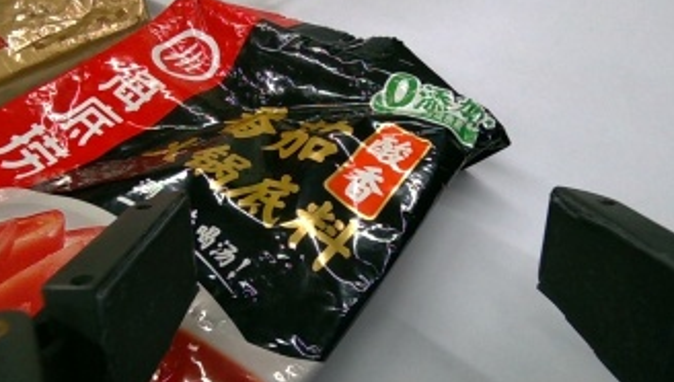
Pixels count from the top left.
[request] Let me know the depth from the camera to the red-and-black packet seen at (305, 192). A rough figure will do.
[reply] 124 millimeters.
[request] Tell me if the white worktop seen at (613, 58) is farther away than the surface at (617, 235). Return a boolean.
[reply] True
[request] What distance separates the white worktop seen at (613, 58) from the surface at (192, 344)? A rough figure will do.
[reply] 225 millimeters.
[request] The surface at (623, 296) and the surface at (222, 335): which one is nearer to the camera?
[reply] The surface at (623, 296).
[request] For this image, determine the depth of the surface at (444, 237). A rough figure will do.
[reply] 153 millimeters.
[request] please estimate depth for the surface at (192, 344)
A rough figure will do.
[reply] 99 millimeters.
